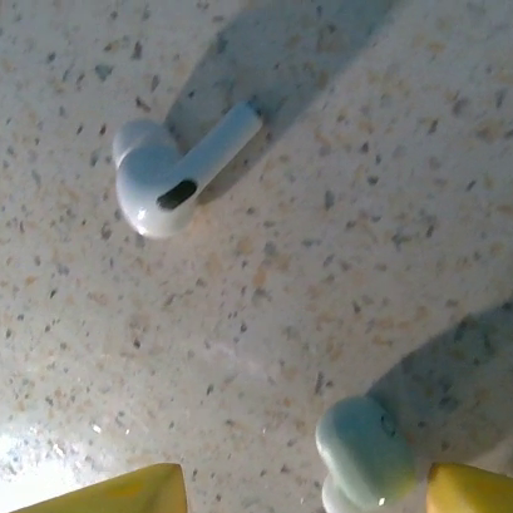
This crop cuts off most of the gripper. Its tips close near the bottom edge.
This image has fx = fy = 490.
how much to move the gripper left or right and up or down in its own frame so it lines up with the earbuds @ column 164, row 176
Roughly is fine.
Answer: Left 3 centimeters, then up 5 centimeters.
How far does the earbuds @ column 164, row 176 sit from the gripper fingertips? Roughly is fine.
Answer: Approx. 6 centimeters.
